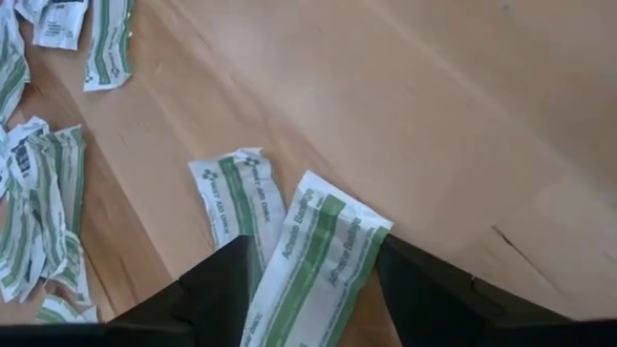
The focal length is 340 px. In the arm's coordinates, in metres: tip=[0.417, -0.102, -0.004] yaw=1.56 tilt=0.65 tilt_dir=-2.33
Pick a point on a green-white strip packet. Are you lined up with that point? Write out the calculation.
Green-white strip packet: pixel (315, 276)
Where the gripper would land if lowered vertically: (329, 245)
Offset right in the image ≈ -0.005 m
Offset up in the image ≈ -0.010 m
Image right, in the arm's axes = (cos(yaw), sin(yaw)) = (cos(1.56), sin(1.56)) = (0.011, 1.000)
Image up, in the arm's axes = (-sin(yaw), cos(yaw)) = (-1.000, 0.011)
Move = offset right × image right + offset up × image up = -0.005 × (0.011, 1.000) + (-0.010) × (-1.000, 0.011) = (0.010, -0.005) m
Goal = tip + move = (0.417, -0.102) + (0.010, -0.005) = (0.427, -0.107) m
Distance to move = √(0.010² + (-0.005)²) = 0.011 m
Lined up (within 0.02 m)? 0.011 < 0.02, so yes
